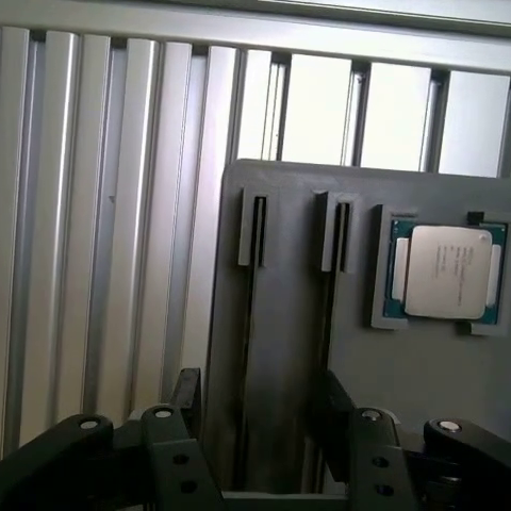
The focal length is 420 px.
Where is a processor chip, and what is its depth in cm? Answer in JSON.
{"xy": [449, 258], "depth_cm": 19.0}
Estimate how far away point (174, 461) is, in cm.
8.3
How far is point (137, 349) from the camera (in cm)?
21.5
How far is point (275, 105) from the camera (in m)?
0.209
